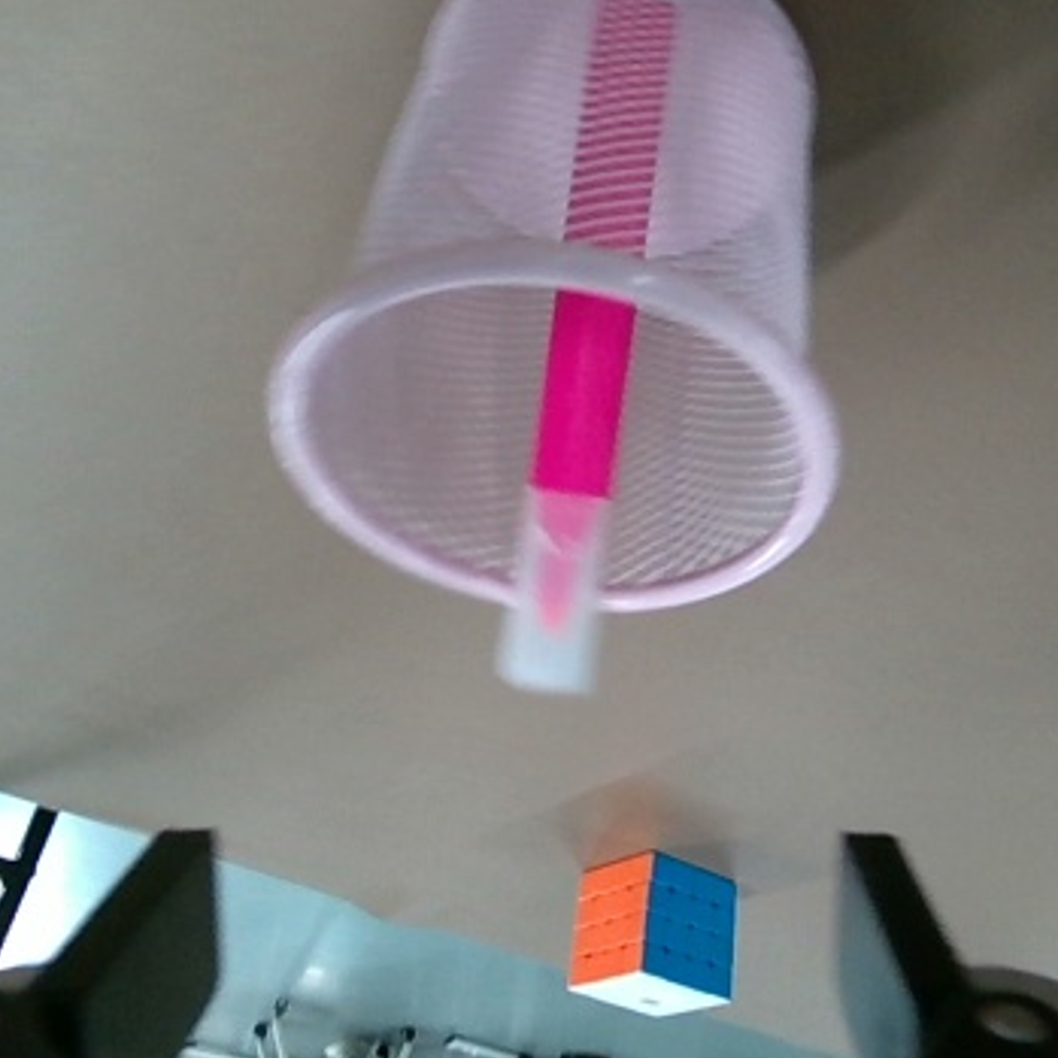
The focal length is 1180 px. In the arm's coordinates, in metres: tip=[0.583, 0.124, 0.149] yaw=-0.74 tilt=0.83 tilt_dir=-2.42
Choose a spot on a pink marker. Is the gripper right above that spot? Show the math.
Pink marker: at (619, 125)
Spot straight below the gripper: (586, 503)
Error right in the picture ≈ 0.002 m
Error up in the picture ≈ 0.052 m
Picture right, in the arm's axes = (cos(yaw), sin(yaw)) = (cos(-0.74), sin(-0.74)) = (0.738, -0.674)
Picture up, in the arm's axes = (-sin(yaw), cos(yaw)) = (0.674, 0.738)
Move = error right * picture right + error up * picture up = 0.002 * (0.738, -0.674) + 0.052 * (0.674, 0.738) = (0.037, 0.037) m
Target = tip + move = (0.583, 0.124) + (0.037, 0.037) = (0.620, 0.161) m
Length of the move = sqrt(0.037^2 + 0.037^2) = 0.052 m
Lined up (within 0.02 m)? 0.052 >= 0.02, so no
